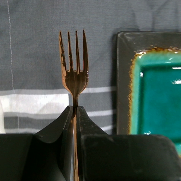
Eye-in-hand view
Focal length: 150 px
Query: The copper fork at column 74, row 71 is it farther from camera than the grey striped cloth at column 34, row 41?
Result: Nope
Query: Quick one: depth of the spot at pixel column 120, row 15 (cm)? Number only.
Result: 17.5
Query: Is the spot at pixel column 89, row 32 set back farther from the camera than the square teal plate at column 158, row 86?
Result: Nope
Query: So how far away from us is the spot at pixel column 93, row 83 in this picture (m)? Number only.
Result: 0.185
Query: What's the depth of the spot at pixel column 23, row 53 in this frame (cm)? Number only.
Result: 16.4
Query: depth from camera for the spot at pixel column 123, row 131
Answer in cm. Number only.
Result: 20.1
